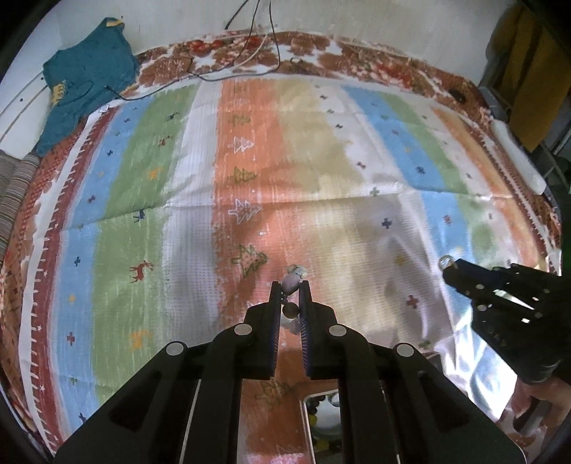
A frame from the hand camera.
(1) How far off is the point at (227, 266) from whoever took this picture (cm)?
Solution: 23.8 cm
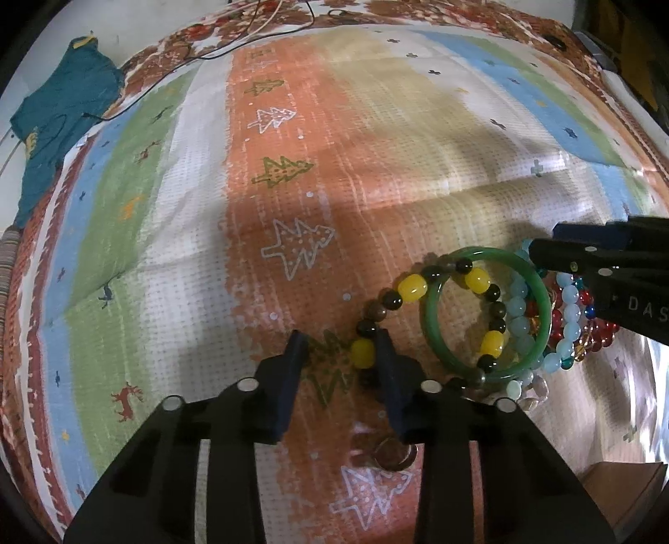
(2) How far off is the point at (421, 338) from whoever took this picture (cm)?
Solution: 11.8 cm
